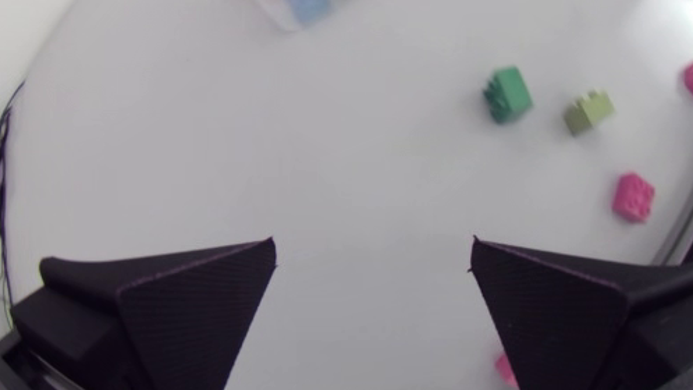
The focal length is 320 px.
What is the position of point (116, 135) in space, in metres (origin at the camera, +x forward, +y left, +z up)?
(0.280, 0.259, 0.058)

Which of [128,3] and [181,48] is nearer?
[181,48]

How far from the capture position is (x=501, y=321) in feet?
0.283

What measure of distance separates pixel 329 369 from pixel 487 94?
0.792 ft

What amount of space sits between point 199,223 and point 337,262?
0.402 feet

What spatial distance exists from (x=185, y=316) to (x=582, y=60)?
12.30 inches

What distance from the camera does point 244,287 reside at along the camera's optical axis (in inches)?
3.61

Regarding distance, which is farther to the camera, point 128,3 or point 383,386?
point 128,3

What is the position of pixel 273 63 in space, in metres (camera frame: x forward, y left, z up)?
(0.248, 0.064, 0.111)

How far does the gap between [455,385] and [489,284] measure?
0.159 meters

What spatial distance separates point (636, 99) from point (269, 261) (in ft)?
1.046

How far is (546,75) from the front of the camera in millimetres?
206

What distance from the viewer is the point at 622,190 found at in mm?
179

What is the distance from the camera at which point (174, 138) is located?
0.856 ft

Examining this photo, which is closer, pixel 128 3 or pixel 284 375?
pixel 284 375

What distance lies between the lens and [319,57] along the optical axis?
0.790 feet

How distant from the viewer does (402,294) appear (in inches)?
8.44

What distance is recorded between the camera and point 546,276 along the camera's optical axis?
6.4 cm

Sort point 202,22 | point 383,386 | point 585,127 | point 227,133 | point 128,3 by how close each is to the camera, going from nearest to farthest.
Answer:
point 585,127 → point 383,386 → point 227,133 → point 202,22 → point 128,3

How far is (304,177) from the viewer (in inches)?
9.22

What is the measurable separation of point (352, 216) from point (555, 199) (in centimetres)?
15.4

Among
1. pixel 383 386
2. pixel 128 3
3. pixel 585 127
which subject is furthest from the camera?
pixel 128 3

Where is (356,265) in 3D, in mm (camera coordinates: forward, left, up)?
(222, -7, -50)
